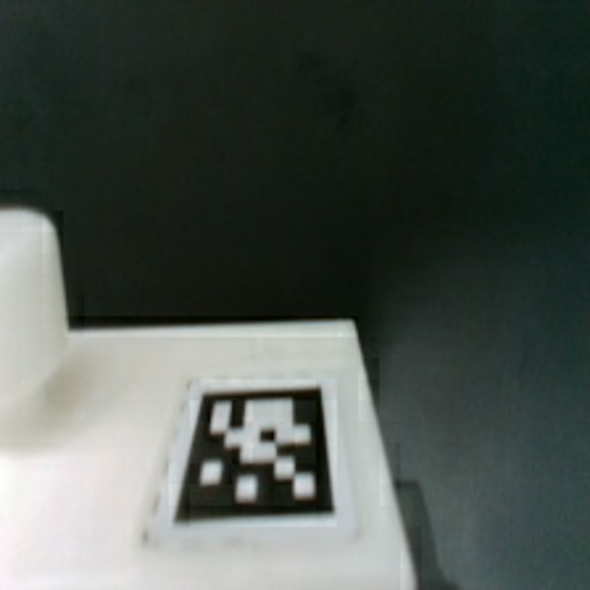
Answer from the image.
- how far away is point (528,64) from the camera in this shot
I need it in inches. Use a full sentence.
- The range from the camera to point (528,64) is 3.5 inches.
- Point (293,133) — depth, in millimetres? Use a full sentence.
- In camera coordinates, point (293,133) has a depth of 88 millimetres.
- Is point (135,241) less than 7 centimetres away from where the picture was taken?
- no
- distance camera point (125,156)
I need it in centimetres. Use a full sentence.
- Point (125,156) is at a depth of 8.8 centimetres.
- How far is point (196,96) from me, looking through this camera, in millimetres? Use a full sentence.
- Measured from the camera, point (196,96) is 87 millimetres away.
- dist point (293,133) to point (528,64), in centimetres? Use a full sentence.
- The straight-line distance between point (293,133) and point (528,64) is 5.0 centimetres.
